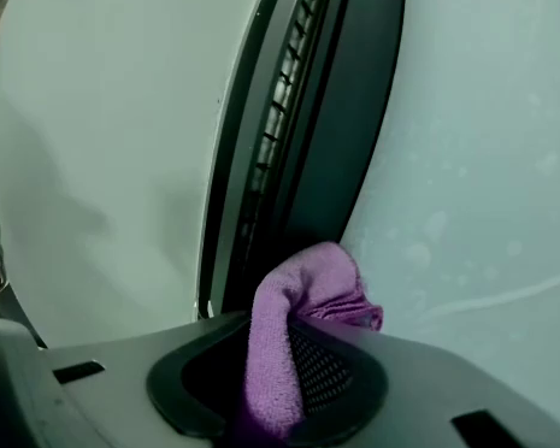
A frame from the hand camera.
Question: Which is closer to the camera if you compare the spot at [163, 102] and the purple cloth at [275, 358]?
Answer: The purple cloth at [275, 358].

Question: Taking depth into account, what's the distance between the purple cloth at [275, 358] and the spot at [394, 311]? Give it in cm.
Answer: ~7.2cm.

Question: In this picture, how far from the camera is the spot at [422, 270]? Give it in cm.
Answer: ~8.1cm.

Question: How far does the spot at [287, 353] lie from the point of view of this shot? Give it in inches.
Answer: ~3.3in.

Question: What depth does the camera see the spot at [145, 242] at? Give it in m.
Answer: ~0.185m.

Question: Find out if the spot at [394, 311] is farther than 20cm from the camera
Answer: Nope.

